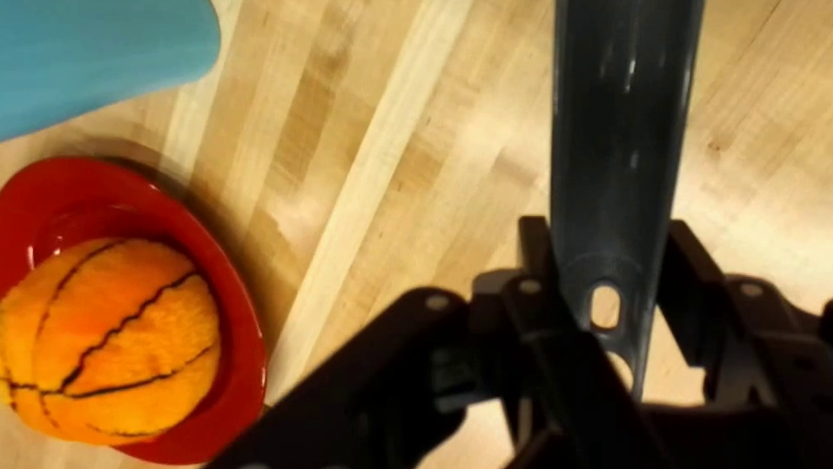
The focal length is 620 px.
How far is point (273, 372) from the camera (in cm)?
46.8
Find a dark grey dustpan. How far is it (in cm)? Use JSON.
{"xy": [625, 100], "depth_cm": 15.9}
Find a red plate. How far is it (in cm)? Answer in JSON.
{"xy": [246, 360], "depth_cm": 44.7}
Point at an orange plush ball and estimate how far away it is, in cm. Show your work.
Location: (113, 345)
Opposite edges: (87, 444), (122, 238)
Span in pixels = sqrt((122 - 87)^2 + (444 - 238)^2) = 209 px
Real span ≈ 13.2 cm
Depth = focal length * real span / span in pixels = 620 * 13.2 / 209 = 39.2 cm
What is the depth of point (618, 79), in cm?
15.8
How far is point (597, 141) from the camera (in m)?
0.162
